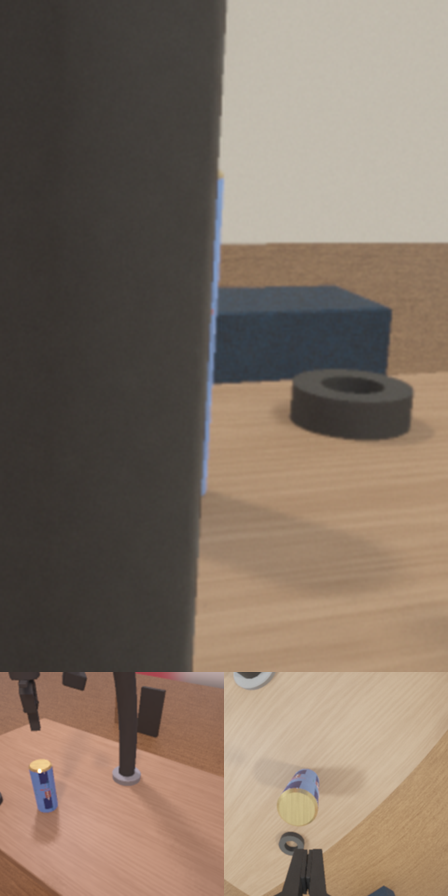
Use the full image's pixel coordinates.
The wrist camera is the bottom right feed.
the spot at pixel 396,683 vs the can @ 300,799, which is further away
The spot at pixel 396,683 is deeper.
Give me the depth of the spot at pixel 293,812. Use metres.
0.191 m from the camera.
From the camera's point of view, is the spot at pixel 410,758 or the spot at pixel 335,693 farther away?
Probably the spot at pixel 410,758.
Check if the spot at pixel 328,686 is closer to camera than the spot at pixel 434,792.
Yes.
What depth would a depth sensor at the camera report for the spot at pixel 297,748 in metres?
0.298 m from the camera.
